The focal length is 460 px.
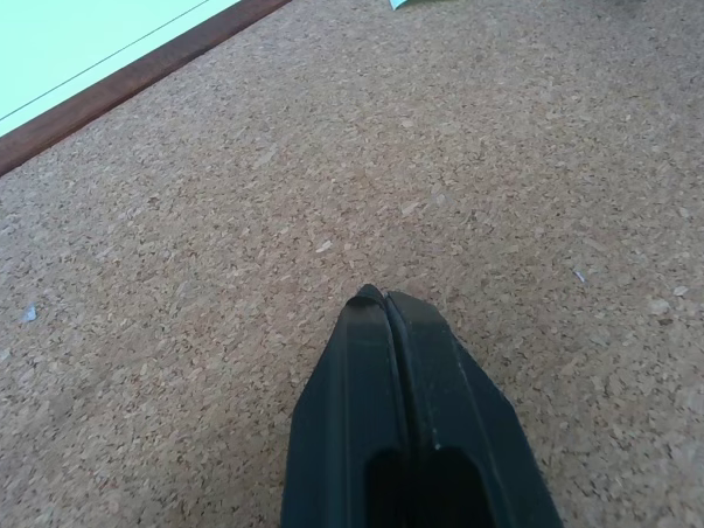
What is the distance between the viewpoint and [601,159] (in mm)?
129

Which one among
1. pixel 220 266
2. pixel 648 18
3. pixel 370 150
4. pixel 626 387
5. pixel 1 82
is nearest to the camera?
pixel 626 387

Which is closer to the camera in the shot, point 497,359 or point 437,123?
point 497,359

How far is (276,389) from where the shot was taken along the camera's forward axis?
0.099 meters

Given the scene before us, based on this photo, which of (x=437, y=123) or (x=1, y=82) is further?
(x=1, y=82)

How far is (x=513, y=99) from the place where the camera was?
5.79 inches

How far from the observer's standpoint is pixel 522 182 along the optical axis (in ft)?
0.415

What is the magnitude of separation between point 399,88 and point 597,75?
0.211 feet

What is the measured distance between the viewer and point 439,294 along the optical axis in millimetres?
109

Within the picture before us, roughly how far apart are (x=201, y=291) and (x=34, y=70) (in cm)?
17.2

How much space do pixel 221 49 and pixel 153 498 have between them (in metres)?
0.164

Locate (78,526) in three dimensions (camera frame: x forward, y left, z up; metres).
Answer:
(0.088, 0.053, -0.051)

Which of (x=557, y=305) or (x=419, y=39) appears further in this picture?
(x=419, y=39)

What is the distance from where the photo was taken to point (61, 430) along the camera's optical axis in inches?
3.89

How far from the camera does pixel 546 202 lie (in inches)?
4.79

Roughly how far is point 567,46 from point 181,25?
6.83 inches

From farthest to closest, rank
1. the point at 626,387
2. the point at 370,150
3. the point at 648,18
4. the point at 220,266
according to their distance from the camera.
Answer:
the point at 648,18, the point at 370,150, the point at 220,266, the point at 626,387

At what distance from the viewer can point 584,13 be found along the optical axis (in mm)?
173

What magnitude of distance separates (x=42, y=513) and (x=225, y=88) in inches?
5.47

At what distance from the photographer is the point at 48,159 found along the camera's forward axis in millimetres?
153

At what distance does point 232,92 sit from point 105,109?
0.048 m

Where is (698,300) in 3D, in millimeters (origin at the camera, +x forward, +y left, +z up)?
(103, -78, -8)

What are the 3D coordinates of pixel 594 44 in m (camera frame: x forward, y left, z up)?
(0.160, -0.085, 0.077)
